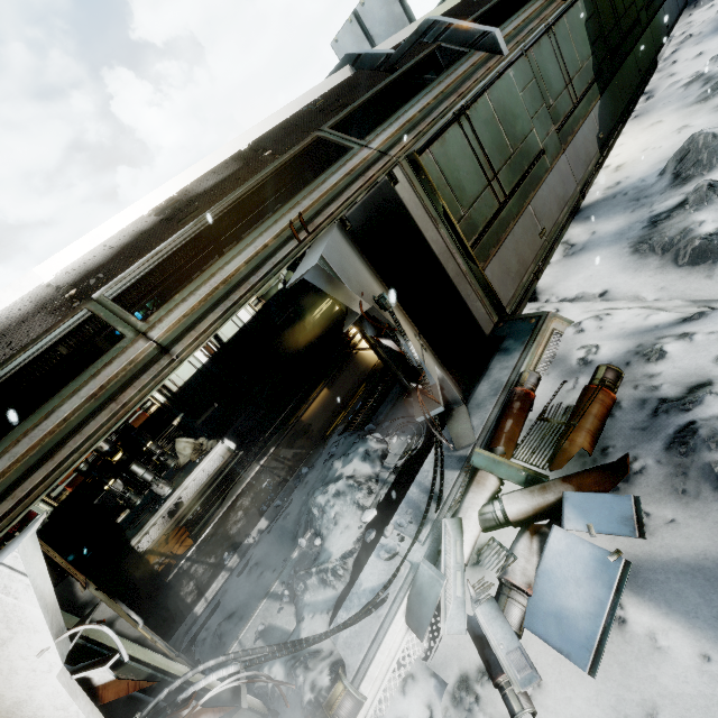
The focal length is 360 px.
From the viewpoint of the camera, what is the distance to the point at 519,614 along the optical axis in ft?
8.93

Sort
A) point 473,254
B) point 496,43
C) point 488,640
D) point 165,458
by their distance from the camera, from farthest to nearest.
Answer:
1. point 165,458
2. point 496,43
3. point 473,254
4. point 488,640

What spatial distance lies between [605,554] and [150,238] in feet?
19.5

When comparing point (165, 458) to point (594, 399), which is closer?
point (594, 399)

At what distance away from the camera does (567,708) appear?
2.43 metres

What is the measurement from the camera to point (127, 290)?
708 centimetres

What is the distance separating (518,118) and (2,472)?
762 centimetres

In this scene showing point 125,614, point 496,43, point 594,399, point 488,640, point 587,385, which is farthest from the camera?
point 496,43

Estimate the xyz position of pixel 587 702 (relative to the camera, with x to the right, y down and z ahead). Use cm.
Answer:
(153, 230, 240)

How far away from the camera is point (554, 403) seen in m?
4.09

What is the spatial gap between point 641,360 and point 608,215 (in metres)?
3.82

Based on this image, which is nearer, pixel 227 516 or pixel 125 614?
pixel 125 614

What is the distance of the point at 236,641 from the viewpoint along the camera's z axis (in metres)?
4.11

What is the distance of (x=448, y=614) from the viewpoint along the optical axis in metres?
2.88

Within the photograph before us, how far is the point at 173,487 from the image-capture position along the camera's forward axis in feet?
29.1

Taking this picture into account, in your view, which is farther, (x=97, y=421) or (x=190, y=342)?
(x=190, y=342)

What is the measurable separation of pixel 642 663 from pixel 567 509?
3.23 ft

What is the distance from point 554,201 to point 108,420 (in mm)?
7268

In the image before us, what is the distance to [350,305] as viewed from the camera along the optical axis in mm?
3033

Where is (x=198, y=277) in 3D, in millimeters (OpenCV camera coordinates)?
(-1593, -805, 3553)

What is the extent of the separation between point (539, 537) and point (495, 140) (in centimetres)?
532

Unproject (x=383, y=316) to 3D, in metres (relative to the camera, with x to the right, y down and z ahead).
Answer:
(0.23, -0.39, 3.36)

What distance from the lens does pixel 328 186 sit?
14.1ft
